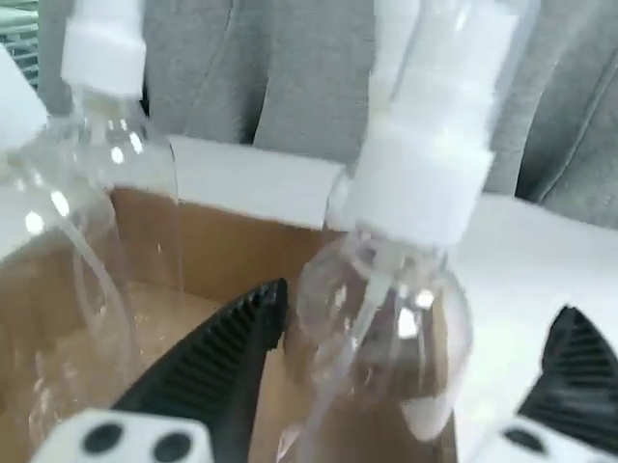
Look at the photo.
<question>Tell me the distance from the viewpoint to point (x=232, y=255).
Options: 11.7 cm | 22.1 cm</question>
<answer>22.1 cm</answer>
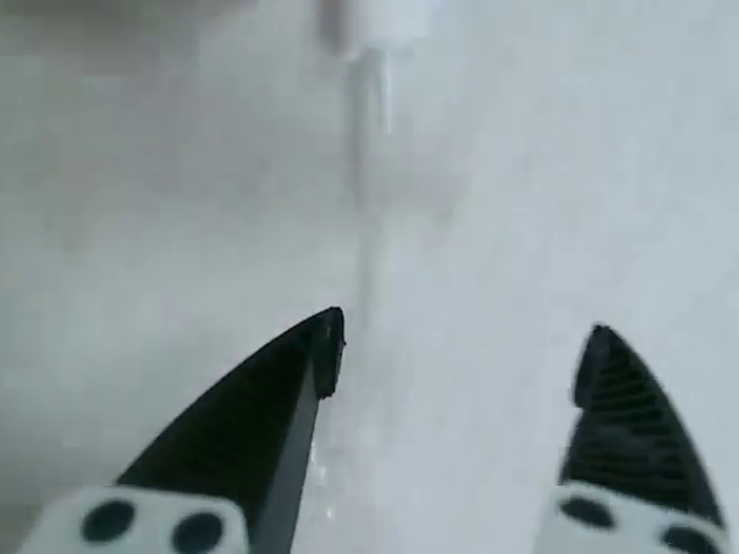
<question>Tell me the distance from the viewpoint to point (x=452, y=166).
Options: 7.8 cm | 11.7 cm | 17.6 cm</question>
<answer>17.6 cm</answer>
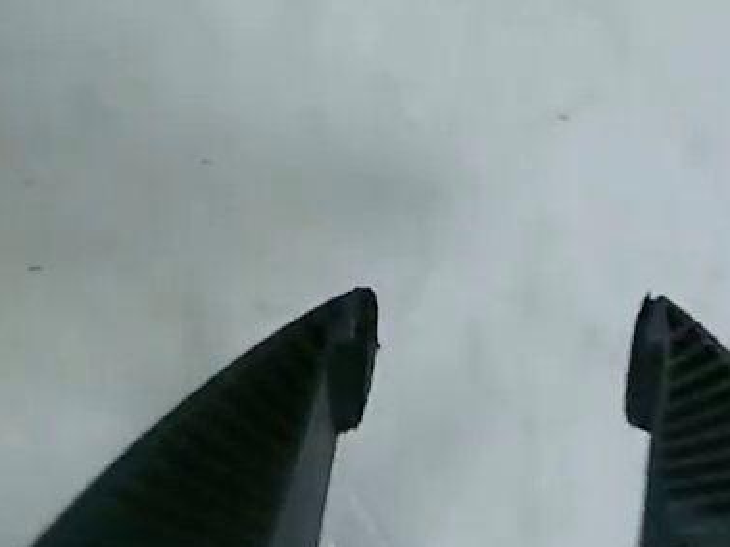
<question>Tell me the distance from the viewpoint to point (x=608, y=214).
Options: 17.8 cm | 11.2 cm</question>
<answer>17.8 cm</answer>
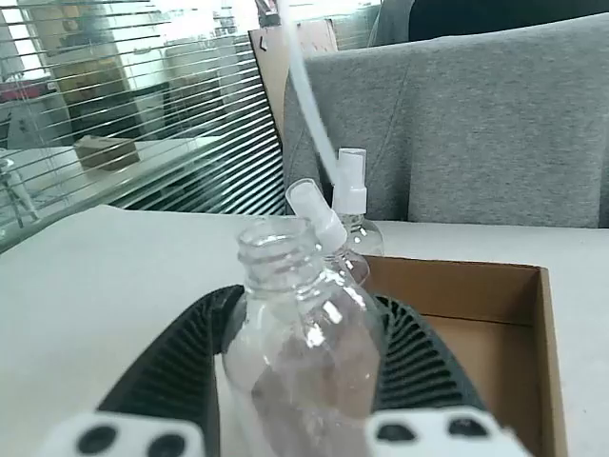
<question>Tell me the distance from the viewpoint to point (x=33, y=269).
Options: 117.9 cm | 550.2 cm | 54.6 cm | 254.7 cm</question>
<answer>54.6 cm</answer>
